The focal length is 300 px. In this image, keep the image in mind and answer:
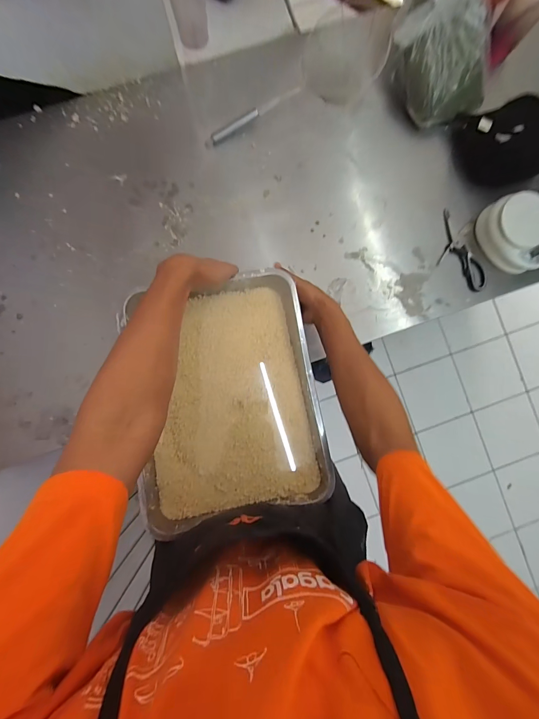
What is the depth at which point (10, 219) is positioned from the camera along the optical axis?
635 mm

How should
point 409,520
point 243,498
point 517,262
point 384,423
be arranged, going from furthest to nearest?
point 517,262
point 243,498
point 384,423
point 409,520

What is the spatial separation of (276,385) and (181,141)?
0.573m

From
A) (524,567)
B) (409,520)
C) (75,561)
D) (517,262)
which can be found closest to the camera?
(75,561)

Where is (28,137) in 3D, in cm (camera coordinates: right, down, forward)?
(-51.1, -47.1, 63.5)

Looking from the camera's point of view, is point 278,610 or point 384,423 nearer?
point 278,610

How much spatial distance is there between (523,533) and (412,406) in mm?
752

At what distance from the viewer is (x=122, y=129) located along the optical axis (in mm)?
644

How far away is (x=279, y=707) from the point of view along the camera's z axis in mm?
154

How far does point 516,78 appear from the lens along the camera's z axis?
71.1cm

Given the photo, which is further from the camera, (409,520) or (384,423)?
(384,423)

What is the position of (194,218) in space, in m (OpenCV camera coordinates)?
(-0.163, -0.305, 0.647)

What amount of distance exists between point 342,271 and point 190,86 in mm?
523

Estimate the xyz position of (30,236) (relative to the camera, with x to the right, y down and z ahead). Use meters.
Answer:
(-0.505, -0.260, 0.632)

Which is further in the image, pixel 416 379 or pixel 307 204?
pixel 416 379

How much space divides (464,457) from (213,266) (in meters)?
1.636

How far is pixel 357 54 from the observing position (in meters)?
0.626

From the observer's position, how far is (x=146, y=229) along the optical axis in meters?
0.638

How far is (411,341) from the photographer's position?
1.517 meters

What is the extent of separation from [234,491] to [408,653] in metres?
0.318

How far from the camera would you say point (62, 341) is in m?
0.631

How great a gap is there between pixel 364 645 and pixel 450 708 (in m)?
0.049

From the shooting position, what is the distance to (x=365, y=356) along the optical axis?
0.456 metres
